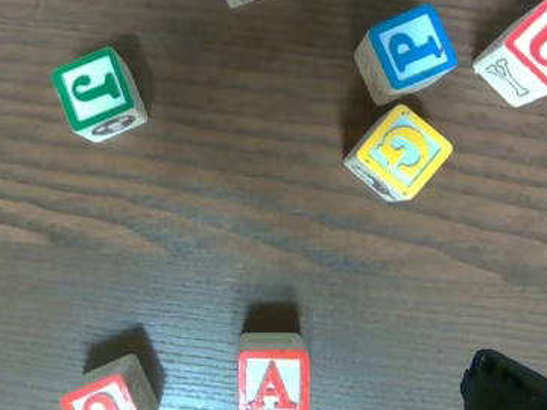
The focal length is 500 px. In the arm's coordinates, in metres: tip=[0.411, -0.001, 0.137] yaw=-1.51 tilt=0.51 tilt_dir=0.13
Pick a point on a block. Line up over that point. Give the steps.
Block: at (272, 384)
Going straight down, the gripper lands at: (229, 289)
Gap right in the image ≈ 0.020 m
Gap up in the image ≈ -0.036 m
Image right, in the arm's axes = (cos(yaw), sin(yaw)) = (cos(-1.51), sin(-1.51)) = (0.061, -0.998)
Image up, in the arm's axes = (-sin(yaw), cos(yaw)) = (0.998, 0.061)
Move = gap right * image right + gap up * image up = 0.020 * (0.061, -0.998) + (-0.036) * (0.998, 0.061) = (-0.035, -0.022) m
Target = tip + move = (0.411, -0.001) + (-0.035, -0.022) = (0.376, -0.023) m
Length of the move = sqrt((-0.035)^2 + (-0.022)^2) = 0.041 m
Lined up to begin with (within 0.02 m)? 0.041 >= 0.02, so no
